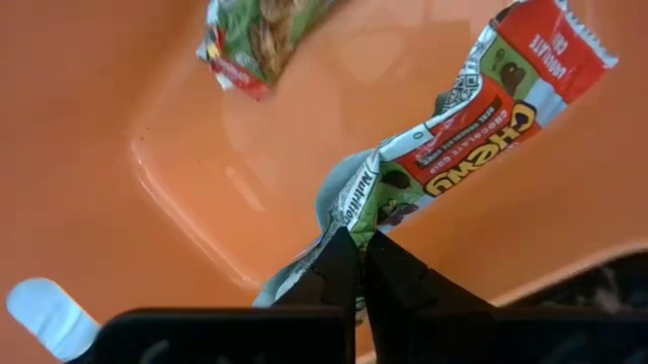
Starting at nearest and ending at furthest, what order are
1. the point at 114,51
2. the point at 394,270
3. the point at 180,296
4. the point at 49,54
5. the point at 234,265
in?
the point at 394,270 < the point at 49,54 < the point at 114,51 < the point at 180,296 < the point at 234,265

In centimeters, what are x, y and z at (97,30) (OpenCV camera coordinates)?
(-10.1, -6.8, 14.3)

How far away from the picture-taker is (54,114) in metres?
0.165

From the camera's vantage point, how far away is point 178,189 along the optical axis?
0.221 m

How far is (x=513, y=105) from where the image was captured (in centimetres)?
8.7

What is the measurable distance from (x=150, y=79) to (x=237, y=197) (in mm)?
86

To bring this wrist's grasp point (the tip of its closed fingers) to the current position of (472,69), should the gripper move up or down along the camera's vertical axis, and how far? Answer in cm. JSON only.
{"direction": "up", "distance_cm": 4.9}

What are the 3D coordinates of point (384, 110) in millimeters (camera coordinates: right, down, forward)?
(29, -37, 163)

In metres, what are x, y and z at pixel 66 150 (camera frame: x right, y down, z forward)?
(-0.146, -0.020, 0.182)

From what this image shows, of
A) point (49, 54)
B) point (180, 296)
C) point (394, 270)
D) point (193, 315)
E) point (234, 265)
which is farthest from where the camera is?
point (234, 265)

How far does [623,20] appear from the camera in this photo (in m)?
0.122

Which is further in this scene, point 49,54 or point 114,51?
point 114,51

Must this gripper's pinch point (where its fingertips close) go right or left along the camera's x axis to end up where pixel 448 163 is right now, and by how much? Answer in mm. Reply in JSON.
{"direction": "right", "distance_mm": 25}

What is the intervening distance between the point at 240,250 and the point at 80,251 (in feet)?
0.295

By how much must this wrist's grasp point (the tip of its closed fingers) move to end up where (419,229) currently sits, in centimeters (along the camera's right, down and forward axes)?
(4.0, 0.5, 6.8)

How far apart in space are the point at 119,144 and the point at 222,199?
0.076 metres

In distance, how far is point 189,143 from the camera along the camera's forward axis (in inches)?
8.08

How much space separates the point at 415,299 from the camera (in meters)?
0.061

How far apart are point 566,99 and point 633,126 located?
7.9cm

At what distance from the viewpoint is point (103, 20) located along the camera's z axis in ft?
0.462

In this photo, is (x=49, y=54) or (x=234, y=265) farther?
(x=234, y=265)

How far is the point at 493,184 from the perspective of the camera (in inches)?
6.27

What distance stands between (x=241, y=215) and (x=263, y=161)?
43 mm

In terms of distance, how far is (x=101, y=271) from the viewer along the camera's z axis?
185 millimetres

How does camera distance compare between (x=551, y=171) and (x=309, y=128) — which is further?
(x=309, y=128)

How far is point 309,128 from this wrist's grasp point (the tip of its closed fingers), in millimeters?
87

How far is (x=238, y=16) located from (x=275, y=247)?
13.4cm
